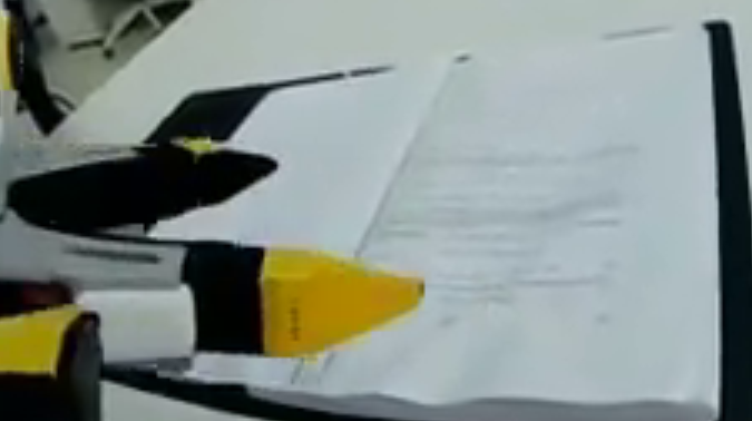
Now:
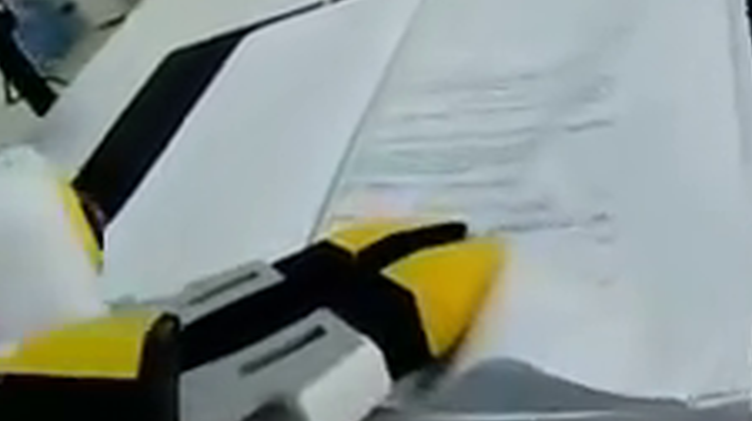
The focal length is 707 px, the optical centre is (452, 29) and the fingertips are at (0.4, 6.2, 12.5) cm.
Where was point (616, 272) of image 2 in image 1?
[604, 315]
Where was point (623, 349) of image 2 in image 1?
[610, 369]
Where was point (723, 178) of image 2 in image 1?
[688, 257]
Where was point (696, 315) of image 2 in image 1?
[672, 349]
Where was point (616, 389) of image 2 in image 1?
[605, 398]
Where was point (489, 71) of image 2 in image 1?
[502, 152]
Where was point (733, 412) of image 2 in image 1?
[691, 416]
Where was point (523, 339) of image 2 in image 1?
[530, 357]
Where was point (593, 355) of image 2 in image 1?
[587, 372]
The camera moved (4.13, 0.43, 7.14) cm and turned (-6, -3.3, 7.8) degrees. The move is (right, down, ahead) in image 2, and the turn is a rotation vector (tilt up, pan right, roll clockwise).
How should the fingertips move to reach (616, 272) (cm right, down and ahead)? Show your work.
Same point in image 1: (604, 315)
Lens distortion: too large to triangulate
Depth by eye ≈ 20.1 cm
Right of the camera ≈ 5.0 cm
Down from the camera ≈ 7.4 cm
Offset = (right, down, depth) - fingertips = (5.0, 7.4, 20.1) - (0.4, 6.2, 12.5) = (4.6, 1.2, 7.6) cm
Between the fingers? no
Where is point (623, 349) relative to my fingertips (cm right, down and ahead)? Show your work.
Same point in image 1: (610, 369)
Lens distortion: too large to triangulate
Depth by eye ≈ 17.7 cm
Right of the camera ≈ 4.7 cm
Down from the camera ≈ 8.8 cm
Offset = (right, down, depth) - fingertips = (4.7, 8.8, 17.7) - (0.4, 6.2, 12.5) = (4.3, 2.6, 5.2) cm
Between the fingers? no
